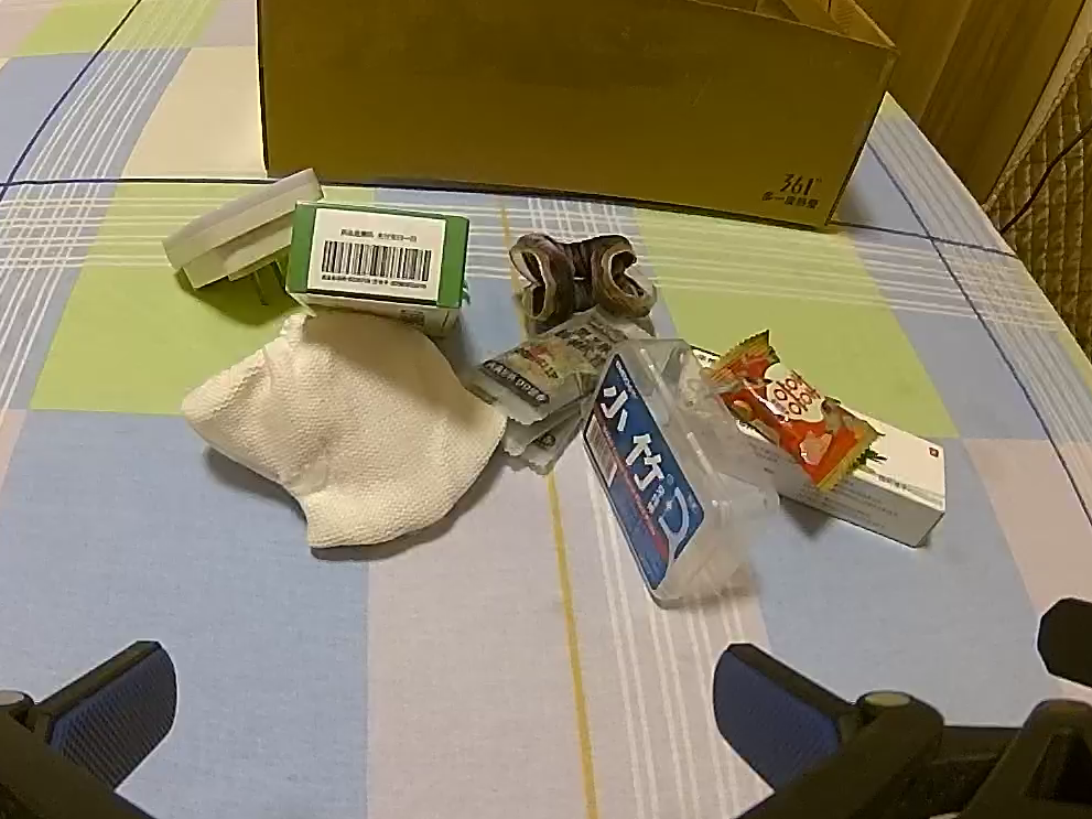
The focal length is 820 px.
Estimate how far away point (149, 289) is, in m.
0.374
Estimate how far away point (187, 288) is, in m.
0.377
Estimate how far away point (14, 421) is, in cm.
31.6
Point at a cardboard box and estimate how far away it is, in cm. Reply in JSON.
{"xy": [482, 32], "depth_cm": 36.6}
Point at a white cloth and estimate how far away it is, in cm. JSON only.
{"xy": [347, 410], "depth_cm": 28.0}
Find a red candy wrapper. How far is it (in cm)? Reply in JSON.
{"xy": [752, 380], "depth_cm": 31.1}
